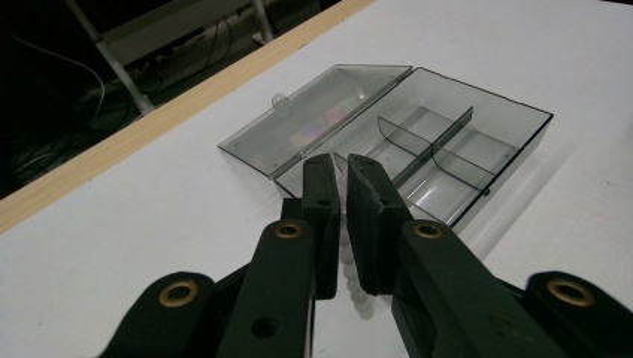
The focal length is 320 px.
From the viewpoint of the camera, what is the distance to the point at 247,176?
0.32 metres

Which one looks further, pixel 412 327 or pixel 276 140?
pixel 276 140

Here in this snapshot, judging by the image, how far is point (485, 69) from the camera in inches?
14.04

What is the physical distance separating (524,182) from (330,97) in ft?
0.70

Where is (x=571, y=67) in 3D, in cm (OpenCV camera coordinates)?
(26.7, -11.6, 33.4)

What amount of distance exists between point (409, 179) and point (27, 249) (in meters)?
0.37

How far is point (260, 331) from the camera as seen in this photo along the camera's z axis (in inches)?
2.03

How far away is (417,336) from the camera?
71 millimetres

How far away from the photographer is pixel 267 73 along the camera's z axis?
0.43 m

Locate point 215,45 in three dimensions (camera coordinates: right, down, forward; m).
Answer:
(-0.576, -0.772, 1.866)

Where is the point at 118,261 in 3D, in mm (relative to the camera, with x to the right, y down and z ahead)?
(-174, 74, 285)

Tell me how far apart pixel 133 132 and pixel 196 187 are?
0.19m

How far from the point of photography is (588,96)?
30.4 cm

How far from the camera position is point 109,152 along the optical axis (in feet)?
1.38

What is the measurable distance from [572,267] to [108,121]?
1.77 meters

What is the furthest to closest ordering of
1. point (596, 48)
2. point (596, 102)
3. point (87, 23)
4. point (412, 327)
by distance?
point (87, 23) > point (596, 48) > point (596, 102) > point (412, 327)

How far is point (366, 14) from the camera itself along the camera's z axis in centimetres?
49.1

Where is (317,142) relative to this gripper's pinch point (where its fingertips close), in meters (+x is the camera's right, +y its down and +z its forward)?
(-0.009, -0.037, 0.157)

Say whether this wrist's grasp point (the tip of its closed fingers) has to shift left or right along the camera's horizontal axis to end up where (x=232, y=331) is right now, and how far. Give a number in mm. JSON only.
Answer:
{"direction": "left", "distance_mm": 23}

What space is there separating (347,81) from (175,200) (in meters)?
0.23

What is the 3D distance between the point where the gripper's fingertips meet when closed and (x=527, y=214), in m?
0.20

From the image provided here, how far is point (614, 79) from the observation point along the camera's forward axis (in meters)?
0.31

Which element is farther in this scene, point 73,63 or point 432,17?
point 73,63

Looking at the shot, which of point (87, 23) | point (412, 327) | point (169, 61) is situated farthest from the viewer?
point (169, 61)

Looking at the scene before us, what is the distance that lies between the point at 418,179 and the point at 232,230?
168mm

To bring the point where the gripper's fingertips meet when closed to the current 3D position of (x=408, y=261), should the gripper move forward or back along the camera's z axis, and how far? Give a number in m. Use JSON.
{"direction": "back", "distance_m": 0.042}

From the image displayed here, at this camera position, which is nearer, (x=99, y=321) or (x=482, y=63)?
(x=99, y=321)
